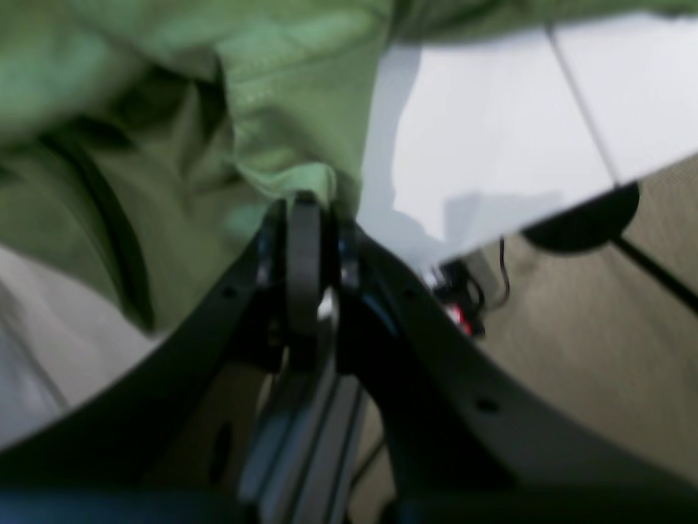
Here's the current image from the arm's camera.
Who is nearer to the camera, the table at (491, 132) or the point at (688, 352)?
The table at (491, 132) is nearer the lens.
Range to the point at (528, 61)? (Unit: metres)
I'd estimate 0.151 m.
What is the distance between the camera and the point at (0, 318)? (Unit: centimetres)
25.8 cm.
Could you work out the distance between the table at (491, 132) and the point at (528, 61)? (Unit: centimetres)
2.7 cm
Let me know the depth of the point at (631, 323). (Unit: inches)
37.5 in, roughly.
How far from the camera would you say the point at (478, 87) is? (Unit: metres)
Looks like 0.157 m.
